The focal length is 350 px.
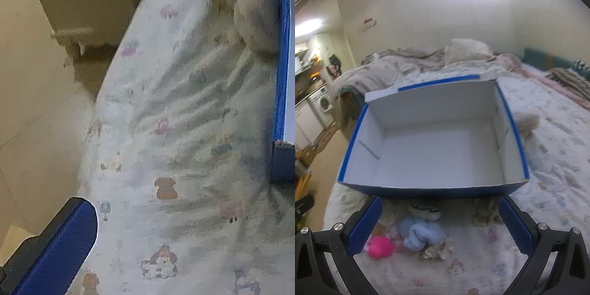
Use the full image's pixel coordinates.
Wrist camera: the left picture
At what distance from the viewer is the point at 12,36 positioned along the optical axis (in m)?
1.440

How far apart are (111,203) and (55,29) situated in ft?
3.087

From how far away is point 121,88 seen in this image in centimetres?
39.5

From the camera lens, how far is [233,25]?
39.9cm

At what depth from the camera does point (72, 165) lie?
963 millimetres

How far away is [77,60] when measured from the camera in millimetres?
1201

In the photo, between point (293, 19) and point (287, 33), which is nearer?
point (287, 33)

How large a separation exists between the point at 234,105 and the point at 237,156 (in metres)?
0.064

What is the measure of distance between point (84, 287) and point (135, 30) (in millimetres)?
306

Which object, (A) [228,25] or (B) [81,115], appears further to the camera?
(B) [81,115]

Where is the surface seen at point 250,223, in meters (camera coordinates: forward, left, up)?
(0.270, -0.081, -0.064)

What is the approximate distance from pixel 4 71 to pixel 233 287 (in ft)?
4.248

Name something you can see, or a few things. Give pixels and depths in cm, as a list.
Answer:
- cream fluffy toy [254, 13]: 33.7 cm

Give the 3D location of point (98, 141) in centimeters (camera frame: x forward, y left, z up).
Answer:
(36.7, 5.3, 0.5)

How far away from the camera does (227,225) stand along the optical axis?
276mm

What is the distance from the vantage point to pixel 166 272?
0.267 meters

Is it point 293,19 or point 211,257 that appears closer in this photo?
point 211,257

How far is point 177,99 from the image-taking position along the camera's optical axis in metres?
0.362
